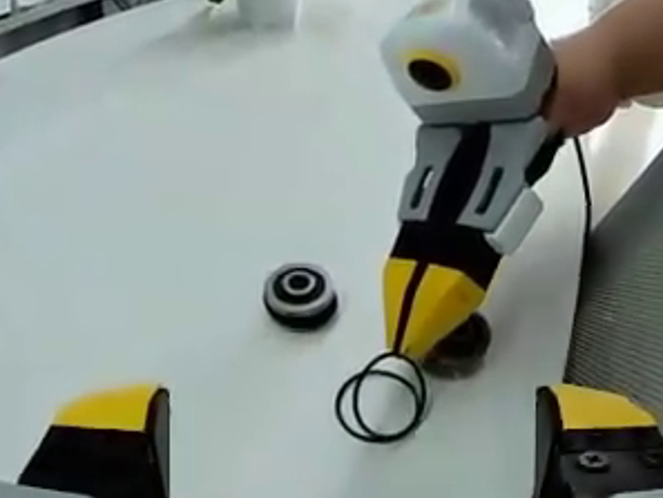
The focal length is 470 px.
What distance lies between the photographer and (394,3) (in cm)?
100.2

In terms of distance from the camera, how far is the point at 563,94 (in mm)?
225

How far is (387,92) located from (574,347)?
395 mm

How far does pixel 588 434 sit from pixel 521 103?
0.167m

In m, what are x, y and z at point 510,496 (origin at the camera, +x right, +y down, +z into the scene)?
(0.080, 0.121, 0.191)

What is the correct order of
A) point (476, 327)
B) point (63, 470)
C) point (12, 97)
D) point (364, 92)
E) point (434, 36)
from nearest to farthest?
point (63, 470), point (434, 36), point (476, 327), point (364, 92), point (12, 97)

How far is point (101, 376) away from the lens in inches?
9.88

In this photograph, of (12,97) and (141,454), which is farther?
(12,97)

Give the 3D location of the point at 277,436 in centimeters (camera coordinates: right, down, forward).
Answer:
(-2.8, 9.6, 22.6)

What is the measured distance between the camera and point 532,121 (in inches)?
8.14

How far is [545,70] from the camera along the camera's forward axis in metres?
0.206

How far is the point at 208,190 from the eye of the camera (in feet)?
1.306

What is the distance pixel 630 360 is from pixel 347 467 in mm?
169

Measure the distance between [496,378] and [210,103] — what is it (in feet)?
1.524

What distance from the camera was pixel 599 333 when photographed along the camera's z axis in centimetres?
27.1

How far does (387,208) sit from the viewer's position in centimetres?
37.1

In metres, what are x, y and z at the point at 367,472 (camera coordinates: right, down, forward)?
(0.015, 0.108, 0.209)

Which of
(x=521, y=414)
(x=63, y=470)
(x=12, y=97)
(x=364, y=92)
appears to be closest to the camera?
(x=63, y=470)

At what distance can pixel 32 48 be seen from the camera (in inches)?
35.77

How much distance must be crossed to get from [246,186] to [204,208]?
45 mm

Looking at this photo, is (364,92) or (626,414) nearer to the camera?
(626,414)

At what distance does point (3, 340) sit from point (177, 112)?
359 mm
